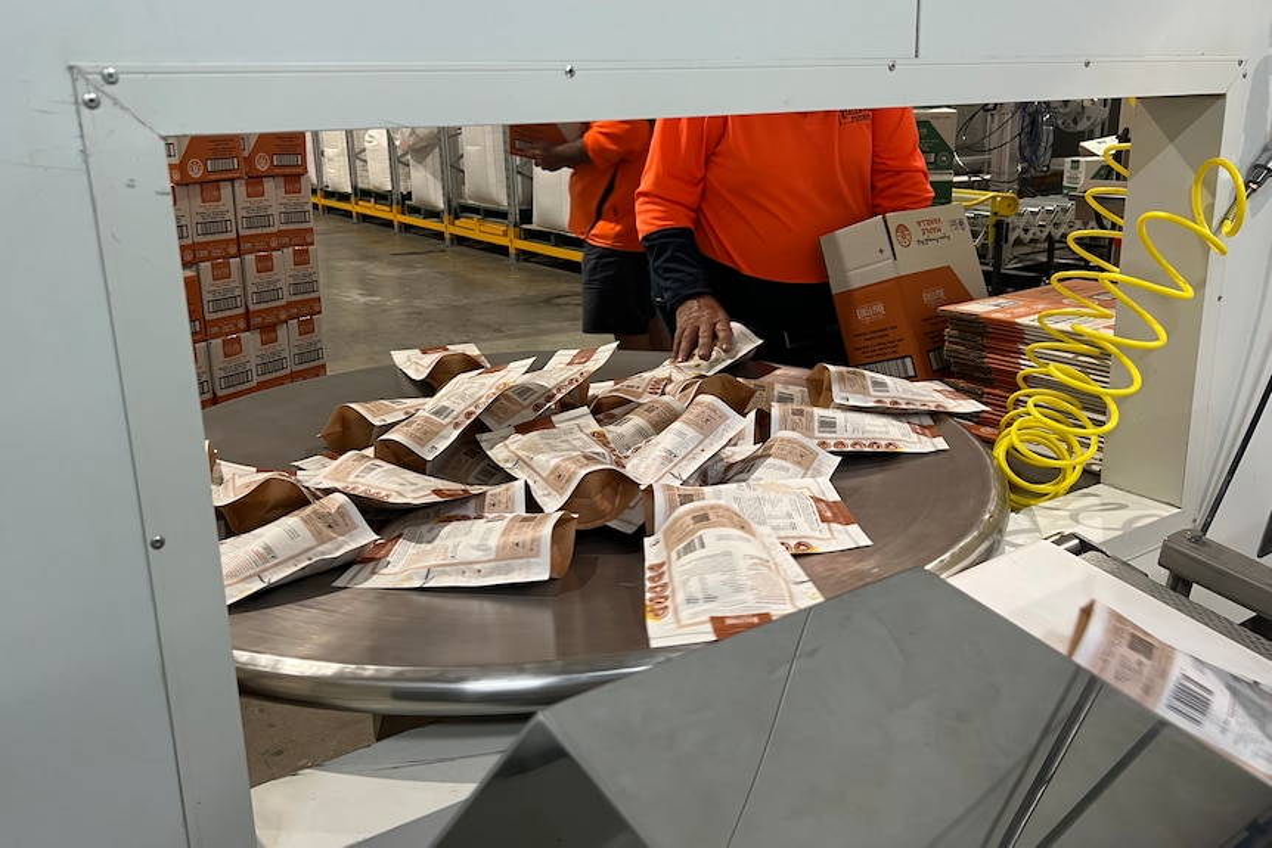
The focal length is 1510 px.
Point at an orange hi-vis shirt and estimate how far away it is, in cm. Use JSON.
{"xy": [781, 185], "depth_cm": 259.1}
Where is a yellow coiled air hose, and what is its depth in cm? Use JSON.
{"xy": [1061, 410], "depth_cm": 215.6}
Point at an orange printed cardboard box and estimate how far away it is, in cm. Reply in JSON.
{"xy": [902, 286], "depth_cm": 246.5}
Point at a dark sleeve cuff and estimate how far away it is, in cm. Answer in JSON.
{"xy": [675, 267], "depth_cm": 260.7}
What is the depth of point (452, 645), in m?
1.549
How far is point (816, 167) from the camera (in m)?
2.600
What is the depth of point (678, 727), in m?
1.223
